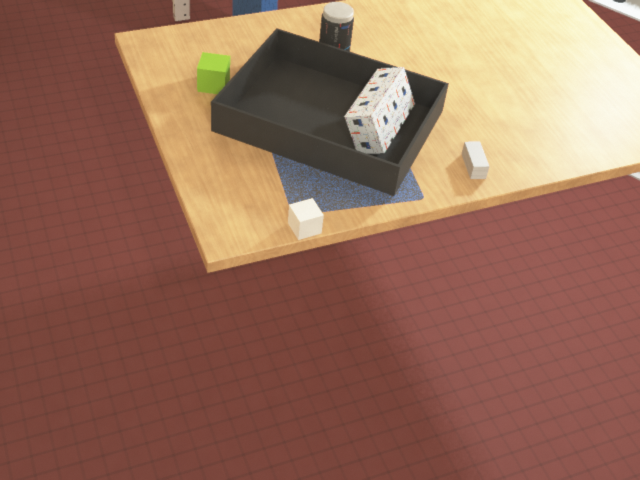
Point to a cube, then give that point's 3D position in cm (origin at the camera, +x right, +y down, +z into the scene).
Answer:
(305, 219), at (-2.6, -3.7, 159.8)

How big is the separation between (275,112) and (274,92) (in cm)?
6.8

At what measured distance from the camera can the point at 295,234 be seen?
1633 mm

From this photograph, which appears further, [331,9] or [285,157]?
[331,9]

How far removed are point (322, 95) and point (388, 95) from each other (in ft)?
0.64

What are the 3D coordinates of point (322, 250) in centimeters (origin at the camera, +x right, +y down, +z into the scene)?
(0.8, 3.3, 280.5)

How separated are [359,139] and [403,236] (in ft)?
3.73

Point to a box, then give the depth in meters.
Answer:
(380, 110), 1.751 meters

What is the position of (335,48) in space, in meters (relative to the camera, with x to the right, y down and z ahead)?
(0.033, -0.412, 1.923)

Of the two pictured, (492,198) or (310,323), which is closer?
(492,198)

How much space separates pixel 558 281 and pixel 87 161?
5.213 feet

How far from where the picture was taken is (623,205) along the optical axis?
306.4cm

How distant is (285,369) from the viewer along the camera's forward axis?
248.2 cm

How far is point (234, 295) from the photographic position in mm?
2650

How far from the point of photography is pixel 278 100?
1899 mm

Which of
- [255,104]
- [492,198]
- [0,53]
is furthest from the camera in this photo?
[0,53]

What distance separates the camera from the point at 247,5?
3371 millimetres

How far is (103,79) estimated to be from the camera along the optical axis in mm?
3314

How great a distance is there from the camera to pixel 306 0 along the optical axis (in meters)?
3.80
